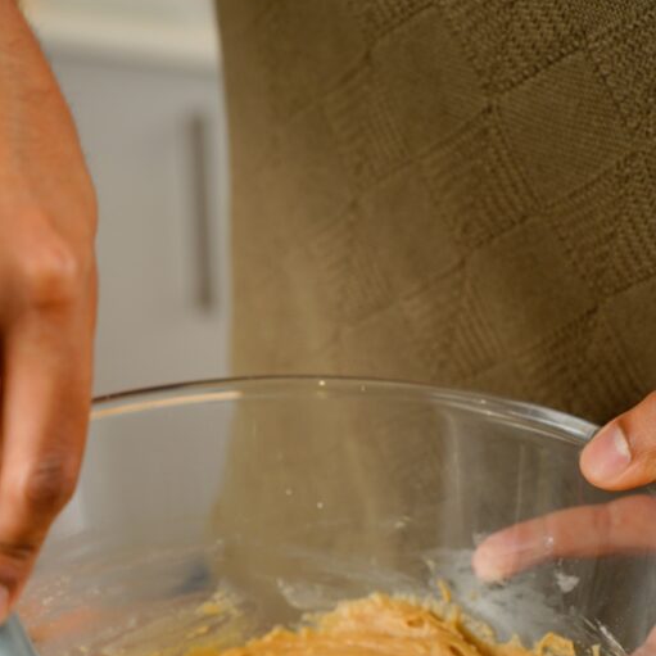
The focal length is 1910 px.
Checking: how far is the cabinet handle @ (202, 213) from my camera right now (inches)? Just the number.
67.4
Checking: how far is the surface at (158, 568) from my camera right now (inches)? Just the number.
26.5
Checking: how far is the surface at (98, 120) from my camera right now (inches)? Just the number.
62.7
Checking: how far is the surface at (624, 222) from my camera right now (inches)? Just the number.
25.7
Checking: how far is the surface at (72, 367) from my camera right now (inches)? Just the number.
18.3
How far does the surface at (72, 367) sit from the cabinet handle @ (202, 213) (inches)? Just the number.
50.0
